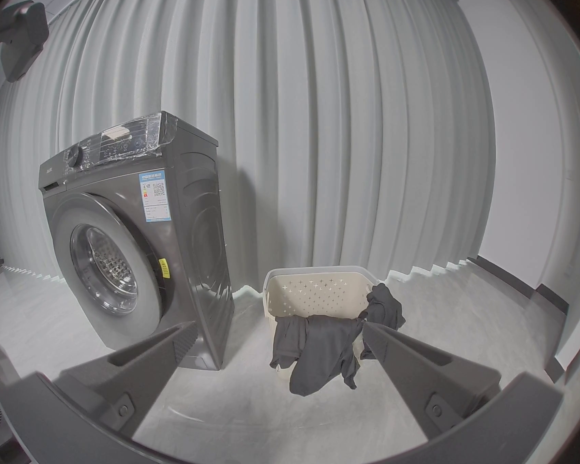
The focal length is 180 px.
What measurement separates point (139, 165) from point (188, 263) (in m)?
0.253

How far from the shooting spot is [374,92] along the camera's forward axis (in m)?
0.748

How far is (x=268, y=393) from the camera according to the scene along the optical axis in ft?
1.546

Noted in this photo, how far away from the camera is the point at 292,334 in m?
0.384

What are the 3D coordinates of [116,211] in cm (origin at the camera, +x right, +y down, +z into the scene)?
(-41.4, -5.2, 30.9)

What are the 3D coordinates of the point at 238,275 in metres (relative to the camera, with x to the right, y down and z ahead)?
(-0.300, 0.257, 0.990)

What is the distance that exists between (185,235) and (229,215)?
0.504 m

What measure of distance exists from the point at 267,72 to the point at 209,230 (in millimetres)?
809

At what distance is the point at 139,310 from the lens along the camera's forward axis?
1.196 ft

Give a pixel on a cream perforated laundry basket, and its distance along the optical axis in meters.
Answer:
[316,295], 0.679 meters

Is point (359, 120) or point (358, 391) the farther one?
point (359, 120)

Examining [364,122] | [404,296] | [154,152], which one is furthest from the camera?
[404,296]

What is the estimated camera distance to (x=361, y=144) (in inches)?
34.23

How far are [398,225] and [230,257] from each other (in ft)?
3.272

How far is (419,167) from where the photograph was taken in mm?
950

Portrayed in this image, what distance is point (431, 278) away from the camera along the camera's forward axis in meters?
1.127

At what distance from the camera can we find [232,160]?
0.823 meters
